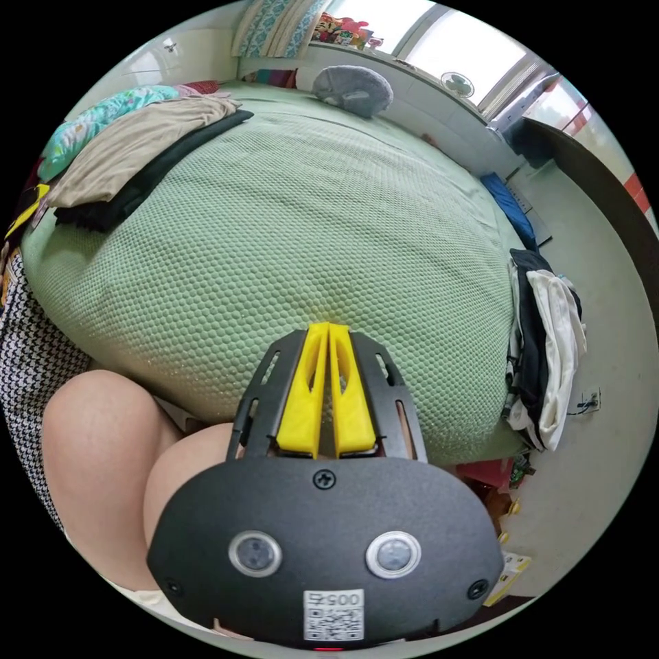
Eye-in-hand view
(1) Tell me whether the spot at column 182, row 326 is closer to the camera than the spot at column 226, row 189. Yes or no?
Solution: Yes
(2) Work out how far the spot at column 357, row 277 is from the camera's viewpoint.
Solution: 18 cm
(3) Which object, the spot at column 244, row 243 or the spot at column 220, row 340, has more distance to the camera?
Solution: The spot at column 244, row 243
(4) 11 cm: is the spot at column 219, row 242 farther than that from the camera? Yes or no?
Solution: Yes
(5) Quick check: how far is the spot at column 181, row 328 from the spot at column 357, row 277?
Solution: 16 cm
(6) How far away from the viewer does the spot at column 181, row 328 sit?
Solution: 12 cm
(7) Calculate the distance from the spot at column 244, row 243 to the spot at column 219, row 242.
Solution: 2 cm
